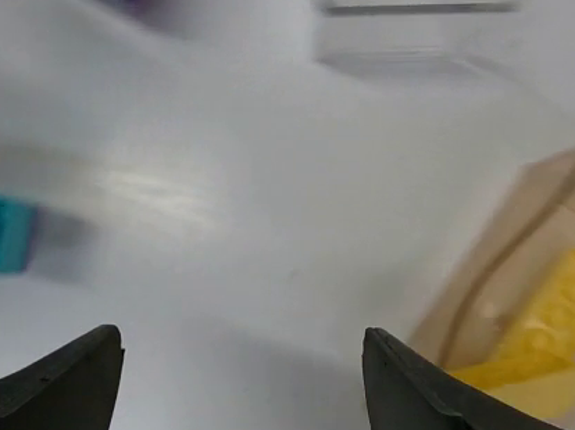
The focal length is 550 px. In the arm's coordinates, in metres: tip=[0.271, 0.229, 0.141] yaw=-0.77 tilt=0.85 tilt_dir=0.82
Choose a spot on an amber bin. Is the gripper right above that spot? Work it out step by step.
Amber bin: at (561, 218)
Spot straight below the gripper: (256, 302)
Error right in the image ≈ 0.155 m
Error up in the image ≈ 0.043 m
Image right, in the arm's axes = (cos(yaw), sin(yaw)) = (cos(-0.77), sin(-0.77)) = (0.718, -0.696)
Image up, in the arm's axes = (-sin(yaw), cos(yaw)) = (0.696, 0.718)
Move = error right * image right + error up * image up = 0.155 * (0.718, -0.696) + 0.043 * (0.696, 0.718) = (0.141, -0.077) m
Goal = tip + move = (0.271, 0.229) + (0.141, -0.077) = (0.412, 0.152) m
Length of the move = sqrt(0.141^2 + (-0.077)^2) = 0.161 m
Lined up (within 0.02 m)? 0.161 >= 0.02, so no
